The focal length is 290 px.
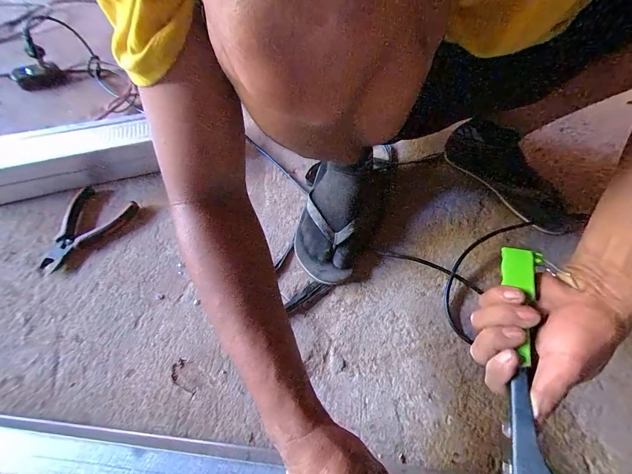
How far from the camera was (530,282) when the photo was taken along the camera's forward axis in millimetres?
246

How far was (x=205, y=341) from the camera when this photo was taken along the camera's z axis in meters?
0.384

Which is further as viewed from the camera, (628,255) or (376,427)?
(376,427)

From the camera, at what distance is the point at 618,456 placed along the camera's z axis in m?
0.333

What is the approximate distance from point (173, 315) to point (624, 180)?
20.21 inches

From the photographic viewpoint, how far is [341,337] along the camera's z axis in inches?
15.74

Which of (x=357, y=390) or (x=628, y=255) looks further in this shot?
(x=357, y=390)

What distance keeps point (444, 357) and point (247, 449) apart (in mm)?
272

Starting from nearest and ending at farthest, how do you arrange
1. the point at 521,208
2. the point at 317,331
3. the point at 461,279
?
1. the point at 317,331
2. the point at 461,279
3. the point at 521,208

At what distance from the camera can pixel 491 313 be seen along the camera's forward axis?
248 millimetres

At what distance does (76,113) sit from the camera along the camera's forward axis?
0.628m

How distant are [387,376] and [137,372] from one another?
319mm

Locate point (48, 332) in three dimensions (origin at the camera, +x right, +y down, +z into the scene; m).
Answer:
(-0.357, 0.127, 0.382)

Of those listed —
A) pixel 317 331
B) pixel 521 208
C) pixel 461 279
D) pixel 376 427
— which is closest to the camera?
pixel 376 427

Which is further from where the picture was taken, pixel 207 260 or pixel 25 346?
pixel 25 346

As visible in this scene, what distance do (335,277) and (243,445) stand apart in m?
0.232

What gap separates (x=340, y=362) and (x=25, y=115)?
0.938m

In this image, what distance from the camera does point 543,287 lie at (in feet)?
0.814

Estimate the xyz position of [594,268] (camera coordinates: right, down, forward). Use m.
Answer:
(0.225, 0.025, 0.231)

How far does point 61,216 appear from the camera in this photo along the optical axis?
46.7 cm

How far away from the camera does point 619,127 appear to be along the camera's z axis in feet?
1.907

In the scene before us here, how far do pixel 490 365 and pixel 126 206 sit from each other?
1.764 ft

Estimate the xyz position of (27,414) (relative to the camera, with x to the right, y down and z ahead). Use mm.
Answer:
(-333, 204, 330)
